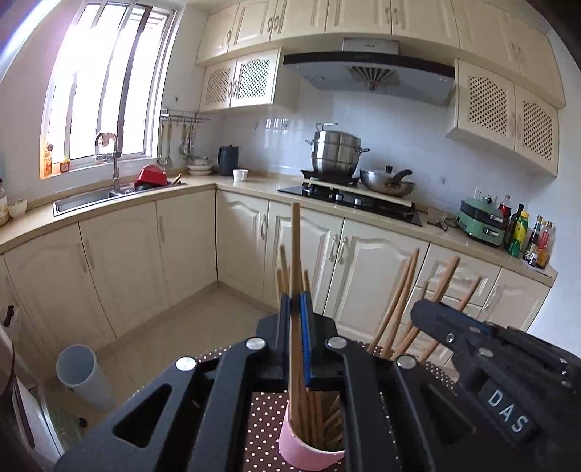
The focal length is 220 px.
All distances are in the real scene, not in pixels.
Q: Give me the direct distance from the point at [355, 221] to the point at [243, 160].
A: 1.29 m.
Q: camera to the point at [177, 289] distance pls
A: 1.23 m.
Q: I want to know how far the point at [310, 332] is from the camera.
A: 0.09 m.
